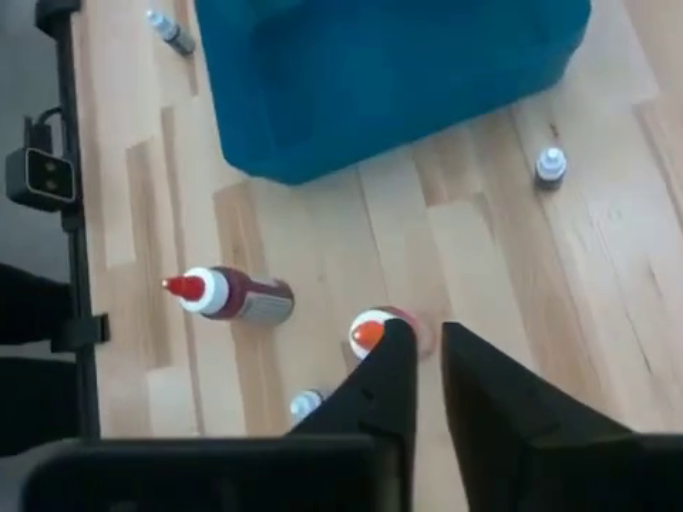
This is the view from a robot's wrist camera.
Of the pair the point at x=355, y=273 and the point at x=528, y=387, the one farther out is the point at x=355, y=273.
Measured in 3D, the distance from the point at x=20, y=219 to the point at x=460, y=182 is 192 cm.
The distance from the camera to the point at x=13, y=174 is 43 cm.
The distance from the camera to the point at x=467, y=423 comes out to 8 cm.
The distance separating the point at x=154, y=248 and the point at x=528, y=387 is roughly 41 cm.
Seen from the camera, the point at x=460, y=182 lies at a depth of 34 cm.
